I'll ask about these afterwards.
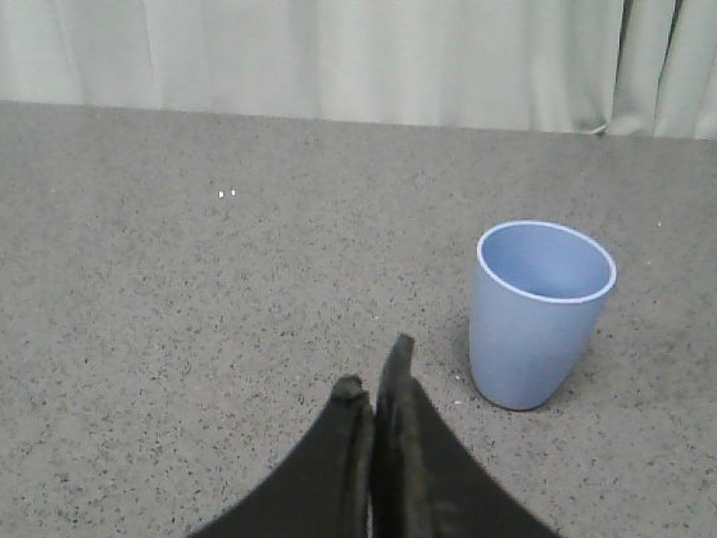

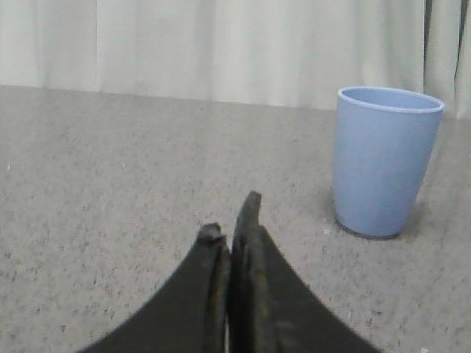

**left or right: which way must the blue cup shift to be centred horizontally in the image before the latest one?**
left

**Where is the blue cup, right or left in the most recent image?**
right

